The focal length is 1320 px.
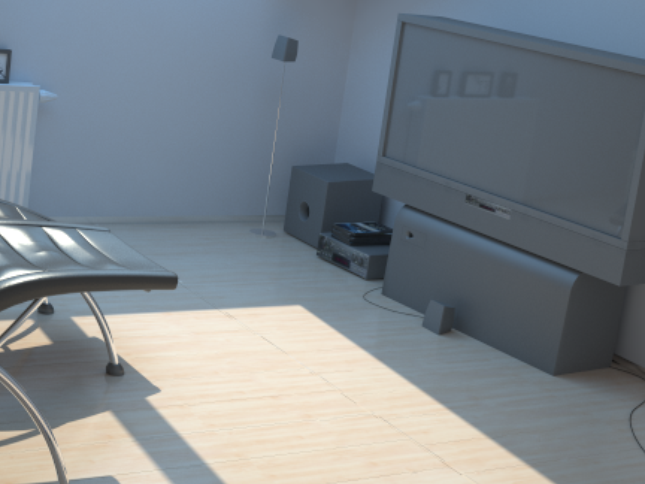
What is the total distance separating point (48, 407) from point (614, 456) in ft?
7.10

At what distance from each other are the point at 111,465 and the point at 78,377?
2.63 ft

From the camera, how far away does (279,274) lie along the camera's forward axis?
7.05 meters

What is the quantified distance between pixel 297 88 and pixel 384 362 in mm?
2610

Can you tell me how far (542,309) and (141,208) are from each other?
2644 mm

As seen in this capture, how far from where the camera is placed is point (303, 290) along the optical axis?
6.81m

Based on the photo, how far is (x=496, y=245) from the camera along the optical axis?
6.34 meters

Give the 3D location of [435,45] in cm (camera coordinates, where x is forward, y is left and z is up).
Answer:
(662, -57, 99)

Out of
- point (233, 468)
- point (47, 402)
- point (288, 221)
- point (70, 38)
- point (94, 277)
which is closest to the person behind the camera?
point (94, 277)

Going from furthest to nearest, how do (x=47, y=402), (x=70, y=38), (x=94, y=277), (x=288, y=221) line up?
1. (x=288, y=221)
2. (x=70, y=38)
3. (x=47, y=402)
4. (x=94, y=277)

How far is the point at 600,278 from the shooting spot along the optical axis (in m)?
5.85

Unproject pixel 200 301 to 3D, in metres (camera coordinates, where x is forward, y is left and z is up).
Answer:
(6.39, 0.59, -0.28)

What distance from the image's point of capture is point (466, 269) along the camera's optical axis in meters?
6.46

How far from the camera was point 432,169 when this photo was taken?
669cm

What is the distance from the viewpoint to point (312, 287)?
271 inches

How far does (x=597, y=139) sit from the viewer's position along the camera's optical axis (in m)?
5.84

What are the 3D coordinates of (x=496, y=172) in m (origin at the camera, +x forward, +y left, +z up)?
(6.34, -0.83, 0.33)

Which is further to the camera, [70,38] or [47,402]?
[70,38]

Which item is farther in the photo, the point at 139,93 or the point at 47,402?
the point at 139,93

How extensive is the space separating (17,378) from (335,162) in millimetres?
3594

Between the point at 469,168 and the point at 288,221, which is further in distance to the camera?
the point at 288,221

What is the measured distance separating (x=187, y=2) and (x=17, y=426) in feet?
11.3

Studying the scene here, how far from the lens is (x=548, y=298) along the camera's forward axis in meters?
6.06
